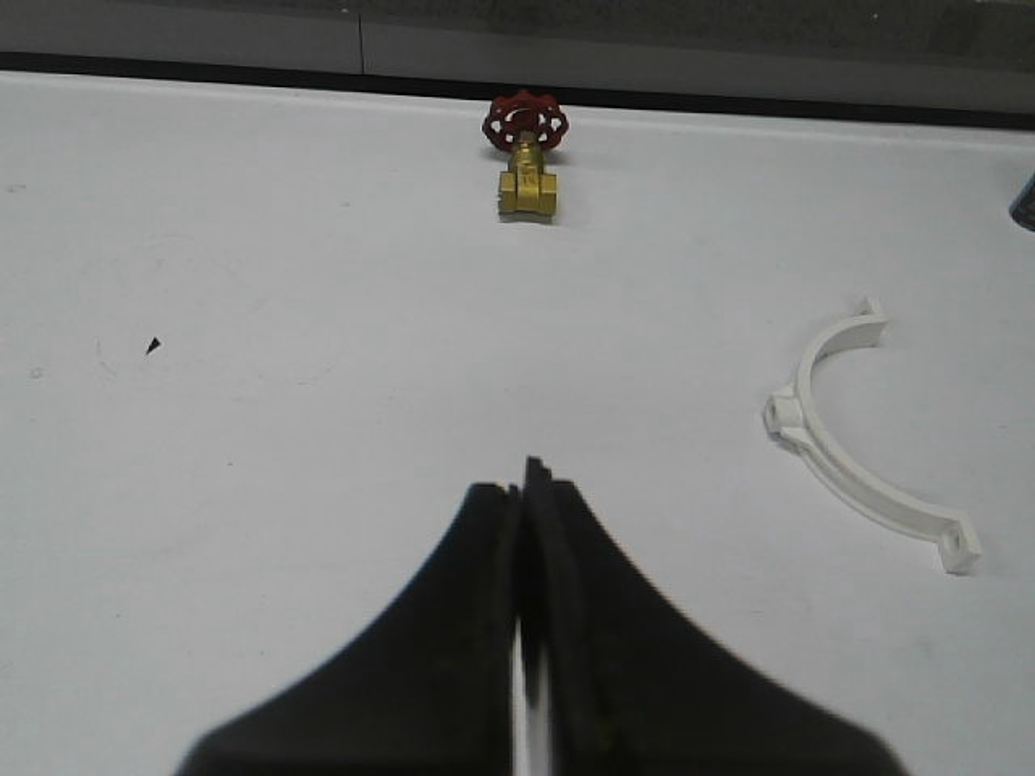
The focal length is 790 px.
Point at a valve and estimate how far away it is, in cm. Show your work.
Position in the image: (526, 125)
Edges: (512, 212), (530, 94)
Size in the image = √((530 - 512)² + (212 - 94)²) = 119 px
True size ≈ 7.4 cm
Distance = focal length · true size / size in the image = 790 · 7.4 / 119 = 49.1 cm
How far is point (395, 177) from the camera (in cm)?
49.1
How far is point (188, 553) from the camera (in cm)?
32.6
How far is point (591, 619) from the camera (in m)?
0.080
